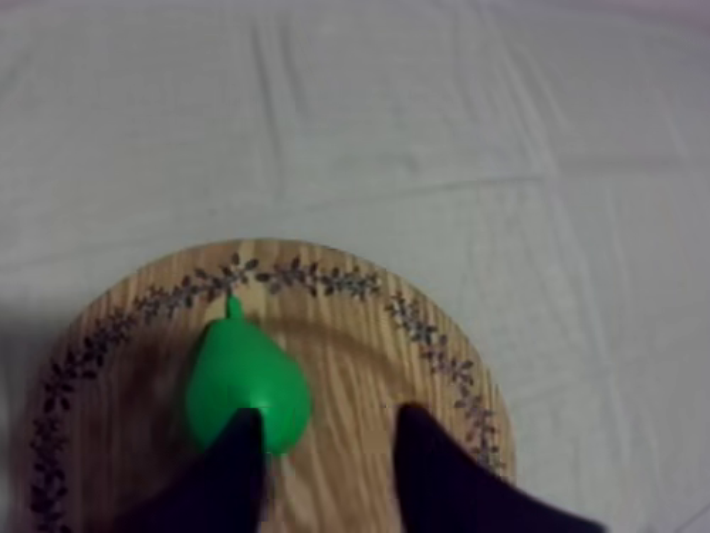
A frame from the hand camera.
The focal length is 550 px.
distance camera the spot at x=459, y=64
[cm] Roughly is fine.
45 centimetres.
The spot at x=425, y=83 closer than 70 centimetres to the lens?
Yes.
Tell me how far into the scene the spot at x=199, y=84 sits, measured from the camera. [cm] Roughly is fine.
38 centimetres.
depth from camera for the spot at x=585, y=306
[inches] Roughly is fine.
16 inches.
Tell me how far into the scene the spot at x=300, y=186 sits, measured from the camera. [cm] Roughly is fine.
38 centimetres.
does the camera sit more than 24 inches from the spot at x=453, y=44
No.
